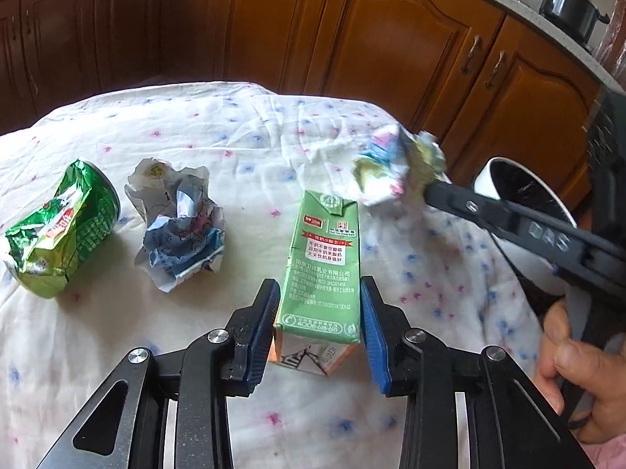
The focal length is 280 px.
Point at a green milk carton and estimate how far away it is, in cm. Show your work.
Pixel: (322, 265)
Endpoints: (285, 276), (359, 291)
Apparent size = √((359 - 285)² + (291 - 276)²) = 76 px
Actual size ≈ 3.0 cm
Distance from the camera = focal length · actual size / apparent size = 280 · 3.0 / 76 = 11.1 cm
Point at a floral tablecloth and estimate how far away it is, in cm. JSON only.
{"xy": [105, 346], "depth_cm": 10.7}
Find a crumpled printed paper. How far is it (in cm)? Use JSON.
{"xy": [179, 221], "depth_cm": 13.1}
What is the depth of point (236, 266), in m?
0.161
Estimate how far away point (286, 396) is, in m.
0.119
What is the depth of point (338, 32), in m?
0.652
